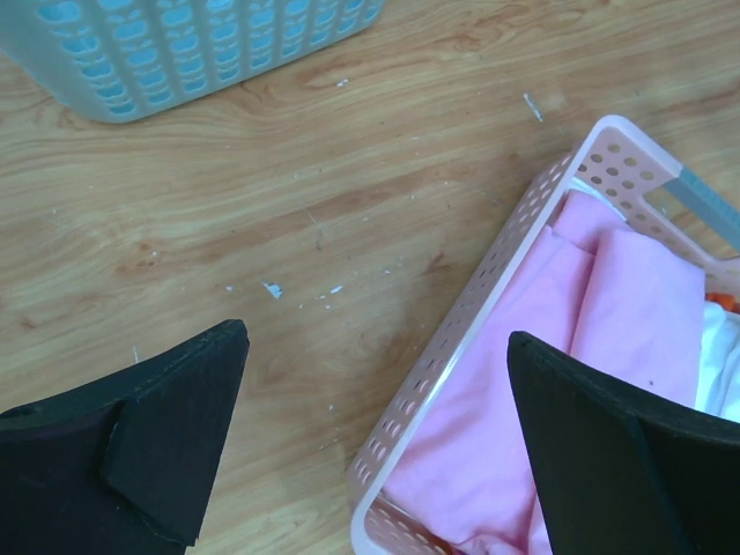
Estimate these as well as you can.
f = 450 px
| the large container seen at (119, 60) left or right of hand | left |
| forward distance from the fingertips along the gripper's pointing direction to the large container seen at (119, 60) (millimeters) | 139 |
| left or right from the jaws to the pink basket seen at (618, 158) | right |
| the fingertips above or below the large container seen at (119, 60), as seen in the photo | below |
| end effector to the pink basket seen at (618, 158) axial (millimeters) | 176 |
